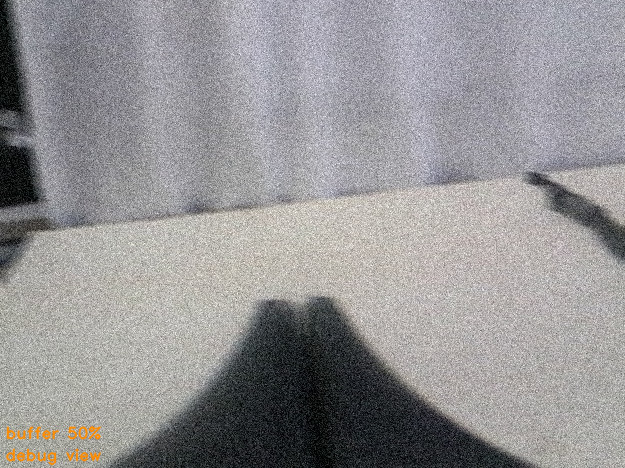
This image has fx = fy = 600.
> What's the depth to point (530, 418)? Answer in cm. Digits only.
39.5
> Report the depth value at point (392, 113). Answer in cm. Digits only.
67.8
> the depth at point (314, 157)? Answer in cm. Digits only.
68.6
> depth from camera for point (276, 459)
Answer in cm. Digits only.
6.4
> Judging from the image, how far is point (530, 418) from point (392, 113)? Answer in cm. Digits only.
38.3
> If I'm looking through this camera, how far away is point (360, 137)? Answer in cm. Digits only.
68.4
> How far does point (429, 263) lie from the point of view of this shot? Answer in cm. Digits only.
56.6
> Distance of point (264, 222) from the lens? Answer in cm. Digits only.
65.6
